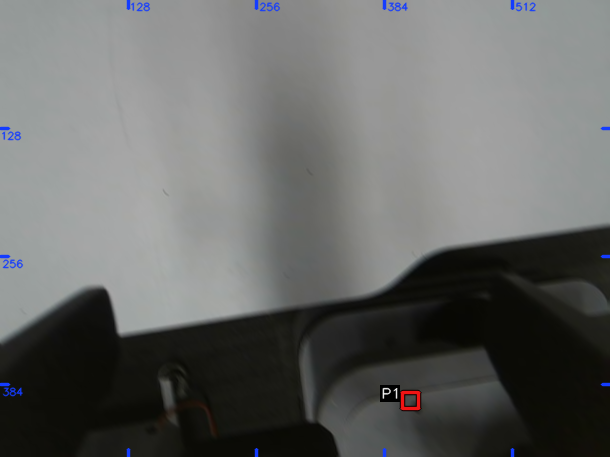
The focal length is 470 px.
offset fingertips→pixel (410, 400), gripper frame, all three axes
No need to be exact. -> Right 0.12 m, down 0.30 m and forward 0.30 m.
